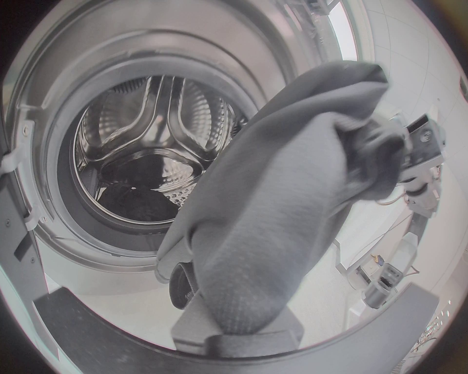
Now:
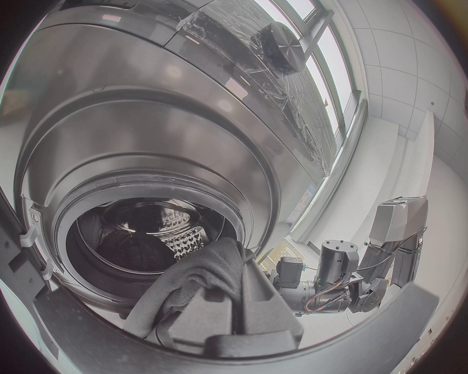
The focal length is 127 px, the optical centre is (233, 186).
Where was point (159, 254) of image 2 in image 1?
[163, 205]
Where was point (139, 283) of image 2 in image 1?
[143, 235]
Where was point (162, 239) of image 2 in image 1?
[165, 194]
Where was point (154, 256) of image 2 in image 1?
[158, 207]
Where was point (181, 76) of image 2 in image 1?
out of view
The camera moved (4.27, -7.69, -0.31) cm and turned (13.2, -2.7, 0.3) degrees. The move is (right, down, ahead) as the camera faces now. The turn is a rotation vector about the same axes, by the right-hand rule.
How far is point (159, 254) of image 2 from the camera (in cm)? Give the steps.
In image 1: (163, 205)
Lens distortion: too large to triangulate
Estimated depth ~ 34.2 cm
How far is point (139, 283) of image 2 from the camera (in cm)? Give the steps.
In image 1: (143, 235)
Lens distortion: too large to triangulate
Estimated depth ~ 21.6 cm
